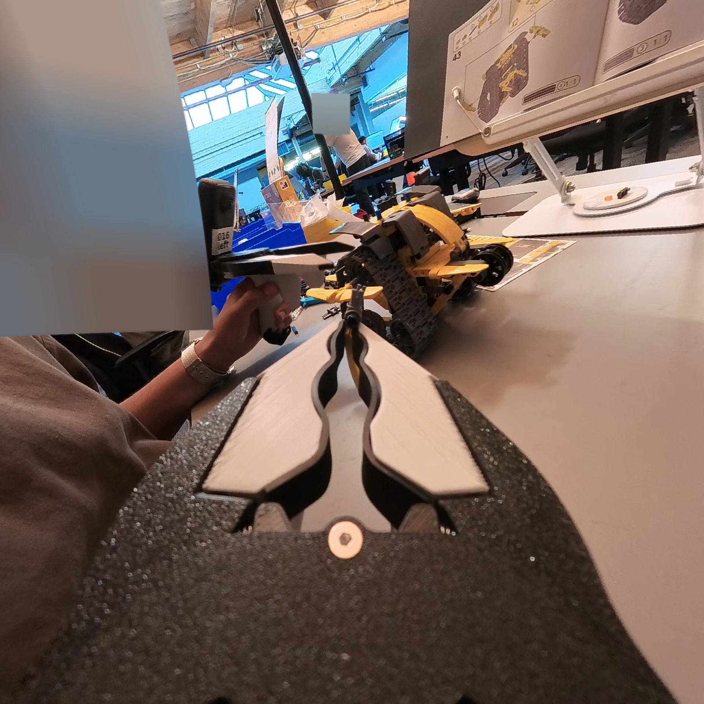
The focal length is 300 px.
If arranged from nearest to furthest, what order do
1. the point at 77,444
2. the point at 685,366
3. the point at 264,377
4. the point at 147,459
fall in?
the point at 264,377 < the point at 685,366 < the point at 77,444 < the point at 147,459

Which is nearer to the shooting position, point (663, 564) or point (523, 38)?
point (663, 564)

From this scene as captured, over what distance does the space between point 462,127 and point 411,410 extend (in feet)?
1.531

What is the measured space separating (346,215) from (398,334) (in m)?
0.807

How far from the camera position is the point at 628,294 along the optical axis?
24.9 centimetres

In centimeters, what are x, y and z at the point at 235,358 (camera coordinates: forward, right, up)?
(37.8, -15.0, -0.9)

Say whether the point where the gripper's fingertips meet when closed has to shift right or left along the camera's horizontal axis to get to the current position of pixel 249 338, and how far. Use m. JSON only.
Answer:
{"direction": "left", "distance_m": 0.129}

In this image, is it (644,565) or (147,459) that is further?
(147,459)

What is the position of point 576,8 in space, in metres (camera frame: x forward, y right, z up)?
(0.275, 0.209, 0.319)

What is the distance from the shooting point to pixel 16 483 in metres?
0.193

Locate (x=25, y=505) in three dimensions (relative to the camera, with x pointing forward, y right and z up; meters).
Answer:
(0.191, -0.211, -0.099)

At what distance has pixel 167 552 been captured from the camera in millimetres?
54

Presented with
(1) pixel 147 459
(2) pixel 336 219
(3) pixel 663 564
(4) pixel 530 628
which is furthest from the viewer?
(2) pixel 336 219

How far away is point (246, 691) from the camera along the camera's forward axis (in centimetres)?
3.7

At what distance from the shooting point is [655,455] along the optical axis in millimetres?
150

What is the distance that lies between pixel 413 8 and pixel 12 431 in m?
0.677

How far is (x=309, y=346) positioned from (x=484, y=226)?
0.514 m

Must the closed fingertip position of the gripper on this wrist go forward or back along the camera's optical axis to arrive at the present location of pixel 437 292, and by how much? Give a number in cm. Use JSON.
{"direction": "forward", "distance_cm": 12.8}

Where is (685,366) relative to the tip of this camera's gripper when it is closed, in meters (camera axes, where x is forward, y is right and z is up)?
(0.029, 0.204, -0.023)

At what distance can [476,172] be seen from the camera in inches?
142.50

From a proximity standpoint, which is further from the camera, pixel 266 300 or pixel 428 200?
pixel 266 300

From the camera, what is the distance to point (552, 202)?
0.469 metres

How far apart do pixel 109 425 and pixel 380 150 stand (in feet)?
18.851

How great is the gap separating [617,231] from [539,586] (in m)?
0.431

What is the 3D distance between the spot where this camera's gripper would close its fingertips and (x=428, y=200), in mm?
186

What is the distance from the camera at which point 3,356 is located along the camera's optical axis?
234 mm

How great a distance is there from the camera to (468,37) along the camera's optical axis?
368 mm
